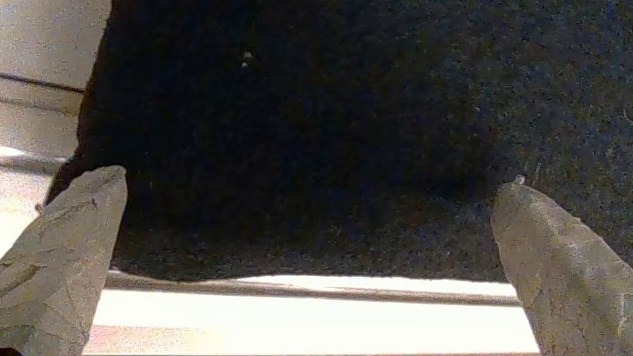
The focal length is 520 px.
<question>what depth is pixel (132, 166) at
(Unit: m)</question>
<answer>0.129</answer>
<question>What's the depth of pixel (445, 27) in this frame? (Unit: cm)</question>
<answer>14.8</answer>
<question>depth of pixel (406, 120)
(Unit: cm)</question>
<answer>14.6</answer>
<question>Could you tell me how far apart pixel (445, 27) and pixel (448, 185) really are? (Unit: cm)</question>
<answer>4.3</answer>
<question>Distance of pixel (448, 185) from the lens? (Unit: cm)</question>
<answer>15.1</answer>
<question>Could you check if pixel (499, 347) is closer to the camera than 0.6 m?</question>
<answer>yes</answer>
